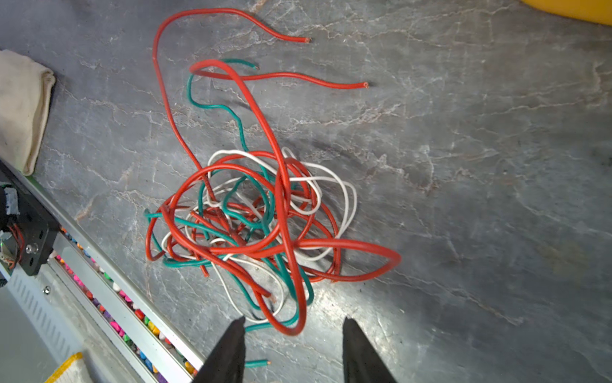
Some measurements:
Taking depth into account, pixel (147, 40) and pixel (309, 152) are 217 mm apart.
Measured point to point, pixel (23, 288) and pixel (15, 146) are 174 mm apart.
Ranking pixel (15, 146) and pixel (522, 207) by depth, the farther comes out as pixel (15, 146).
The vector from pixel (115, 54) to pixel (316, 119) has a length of 253 mm.
